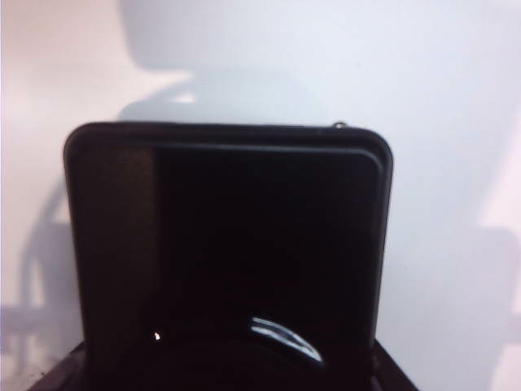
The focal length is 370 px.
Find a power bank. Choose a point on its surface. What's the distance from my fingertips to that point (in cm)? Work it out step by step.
Where the fingertips would meet: at (230, 338), depth ~ 9.6 cm
Power bank: at (229, 245), depth ~ 7.7 cm
Forward = object depth - fingertip depth = 7.7 - 9.6 = -1.9 cm
Right of the fingertips ~ 0.1 cm
Down from the fingertips ~ -2.6 cm
Straight-line distance = sqrt(forward**2 + right**2 + down**2) = sqrt((-1.9)**2 + 0.1**2 + (-2.6)**2) = 3.2 cm
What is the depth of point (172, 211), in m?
0.076
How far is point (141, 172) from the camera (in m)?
0.076
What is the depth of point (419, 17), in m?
0.090
